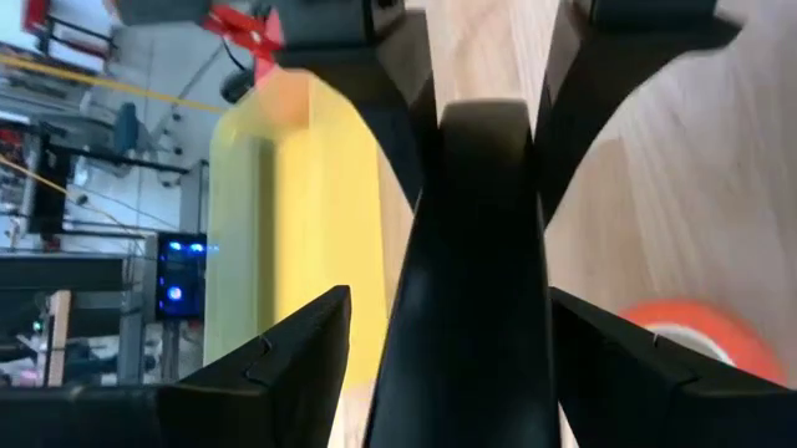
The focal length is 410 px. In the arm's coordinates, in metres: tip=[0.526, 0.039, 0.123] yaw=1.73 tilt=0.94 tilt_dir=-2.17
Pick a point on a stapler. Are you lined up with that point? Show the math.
Stapler: pixel (480, 249)
Going straight down, the gripper lands at: (601, 310)
Error right in the image ≈ 0.020 m (as if seen from straight overhead; perspective puts the point's pixel left of the landing spot)
Error up in the image ≈ 0.010 m
Image right, in the arm's axes = (cos(yaw), sin(yaw)) = (cos(1.73), sin(1.73)) = (-0.159, 0.987)
Image up, in the arm's axes = (-sin(yaw), cos(yaw)) = (-0.987, -0.159)
Move = error right * image right + error up * image up = 0.020 * (-0.159, 0.987) + 0.010 * (-0.987, -0.159) = (-0.013, 0.018) m
New position = tip + move = (0.526, 0.039) + (-0.013, 0.018) = (0.513, 0.057) m
Distance to move = sqrt((-0.013)^2 + 0.018^2) = 0.022 m
Lined up (within 0.02 m)? 0.022 >= 0.02, so no
